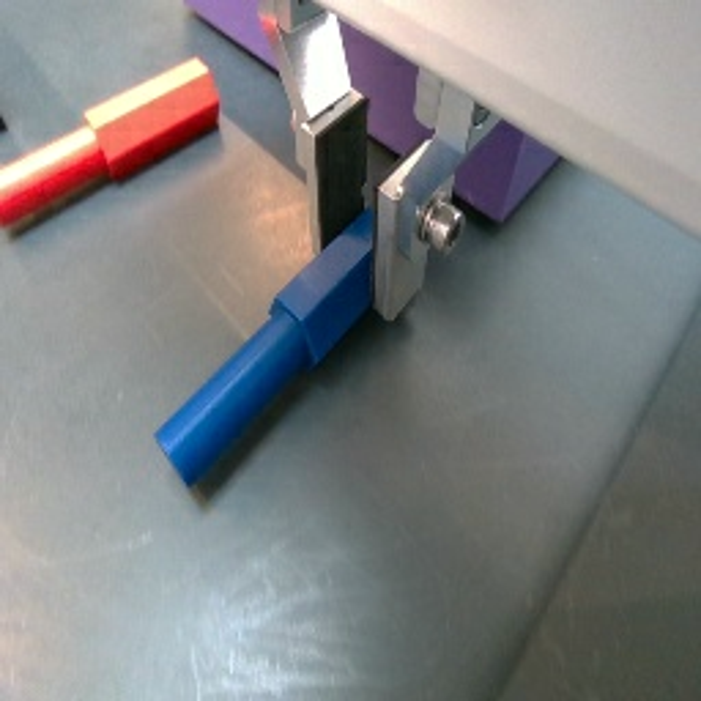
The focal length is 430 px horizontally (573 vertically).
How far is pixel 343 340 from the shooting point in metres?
0.150

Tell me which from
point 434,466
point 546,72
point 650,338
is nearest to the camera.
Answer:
point 546,72

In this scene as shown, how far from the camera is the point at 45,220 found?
0.588 ft

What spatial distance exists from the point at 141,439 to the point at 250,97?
15.2 cm

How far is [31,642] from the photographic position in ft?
0.348

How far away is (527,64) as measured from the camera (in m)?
0.064

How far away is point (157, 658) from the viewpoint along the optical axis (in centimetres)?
10.5

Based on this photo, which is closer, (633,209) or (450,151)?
(450,151)

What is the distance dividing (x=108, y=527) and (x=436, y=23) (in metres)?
0.123

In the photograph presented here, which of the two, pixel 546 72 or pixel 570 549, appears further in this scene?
pixel 570 549

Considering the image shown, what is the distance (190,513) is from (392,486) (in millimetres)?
59

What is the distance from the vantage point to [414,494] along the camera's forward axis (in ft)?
0.407

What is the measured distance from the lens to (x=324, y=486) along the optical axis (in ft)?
0.411

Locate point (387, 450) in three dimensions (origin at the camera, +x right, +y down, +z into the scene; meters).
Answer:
(0.014, 0.023, 0.131)

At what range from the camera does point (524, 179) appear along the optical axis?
0.542ft

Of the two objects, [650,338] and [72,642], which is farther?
[650,338]

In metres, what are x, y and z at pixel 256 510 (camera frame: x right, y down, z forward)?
(-0.025, 0.034, 0.122)

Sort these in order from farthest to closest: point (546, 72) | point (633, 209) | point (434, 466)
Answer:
1. point (633, 209)
2. point (434, 466)
3. point (546, 72)

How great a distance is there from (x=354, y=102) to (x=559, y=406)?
0.327 feet

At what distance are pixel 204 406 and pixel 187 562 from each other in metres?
0.033

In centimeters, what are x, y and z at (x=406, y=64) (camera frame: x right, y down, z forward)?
(2.5, -8.5, 16.8)

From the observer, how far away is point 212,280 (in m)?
0.163

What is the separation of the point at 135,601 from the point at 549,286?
157mm
